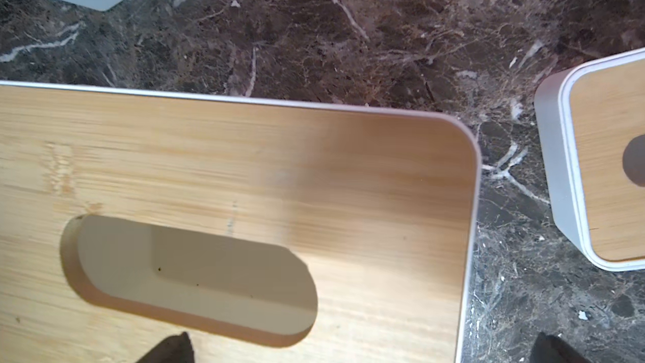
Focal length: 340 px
Sideways distance, fingertips to the bamboo-lidded tissue box near 269,228?
It comes to 32 mm to the left.
What distance along the pointing axis separates the jaws from the bamboo-lidded tissue box near 269,228?
Looks like 35 mm.
